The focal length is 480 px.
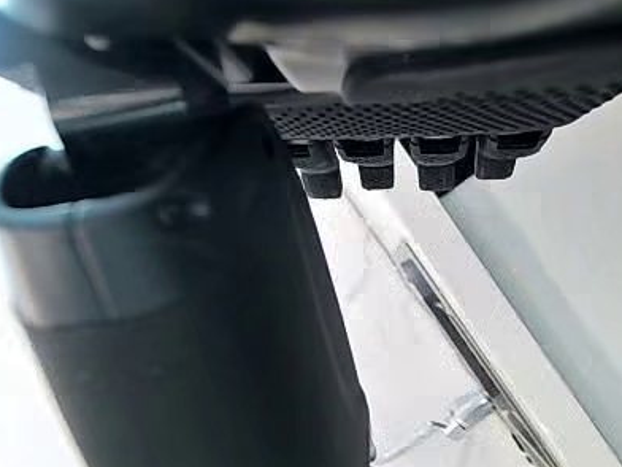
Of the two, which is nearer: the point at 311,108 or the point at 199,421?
the point at 199,421

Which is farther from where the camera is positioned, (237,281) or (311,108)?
(311,108)

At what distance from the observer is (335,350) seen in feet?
0.24

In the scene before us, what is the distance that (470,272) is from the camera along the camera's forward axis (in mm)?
398

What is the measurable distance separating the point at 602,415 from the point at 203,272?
1.521ft

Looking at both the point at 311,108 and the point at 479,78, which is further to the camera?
the point at 311,108

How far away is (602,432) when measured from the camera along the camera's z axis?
389 millimetres

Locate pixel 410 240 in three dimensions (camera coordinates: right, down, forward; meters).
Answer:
(0.084, 0.006, 0.405)

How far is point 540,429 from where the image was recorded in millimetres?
371

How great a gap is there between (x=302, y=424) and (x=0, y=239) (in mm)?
39

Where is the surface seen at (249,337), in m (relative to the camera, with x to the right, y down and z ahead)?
(-0.007, 0.012, 0.058)

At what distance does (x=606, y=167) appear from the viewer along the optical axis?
0.42m

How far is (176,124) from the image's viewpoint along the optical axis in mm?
59

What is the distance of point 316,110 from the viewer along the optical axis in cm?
8.6

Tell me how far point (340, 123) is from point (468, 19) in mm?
39

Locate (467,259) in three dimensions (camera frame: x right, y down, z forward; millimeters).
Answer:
(134, 22, 401)

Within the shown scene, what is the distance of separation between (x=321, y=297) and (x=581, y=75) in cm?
4.8

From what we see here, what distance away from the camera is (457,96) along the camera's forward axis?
7.4cm

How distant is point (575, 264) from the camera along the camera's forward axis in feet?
1.36

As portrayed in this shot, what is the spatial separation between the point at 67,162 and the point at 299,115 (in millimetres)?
40
